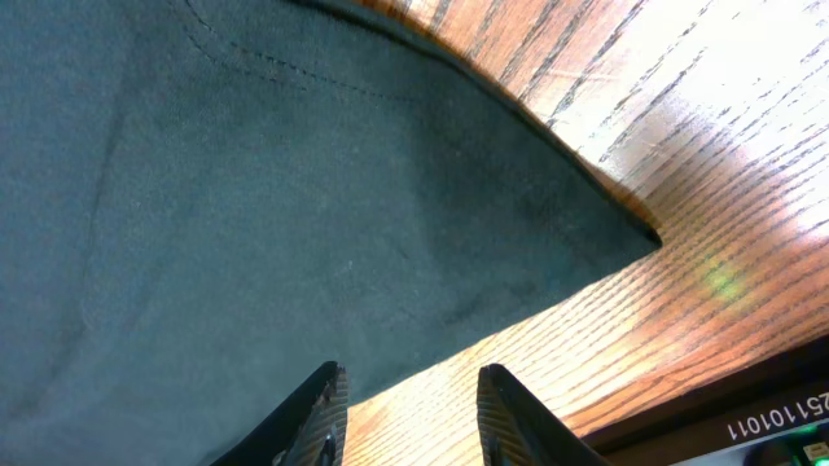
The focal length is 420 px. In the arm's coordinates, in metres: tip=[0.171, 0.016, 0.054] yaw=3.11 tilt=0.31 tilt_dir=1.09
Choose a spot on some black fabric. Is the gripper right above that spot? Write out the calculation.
Black fabric: at (292, 205)
Spot straight below the gripper: (438, 210)
Gap right in the image ~ -0.054 m
Gap up in the image ~ -0.005 m
Image right, in the arm's axes = (cos(yaw), sin(yaw)) = (cos(3.11), sin(3.11)) = (-1.000, 0.032)
Image up, in the arm's axes = (-sin(yaw), cos(yaw)) = (-0.032, -1.000)
Move = gap right * image right + gap up * image up = -0.054 * (-1.000, 0.032) + (-0.005) * (-0.032, -1.000) = (0.054, 0.003) m
Goal = tip + move = (0.171, 0.016) + (0.054, 0.003) = (0.225, 0.019) m
Distance to move = sqrt(0.054**2 + 0.003**2) = 0.054 m
Lined up (within 0.02 m)? 0.054 >= 0.02, so no
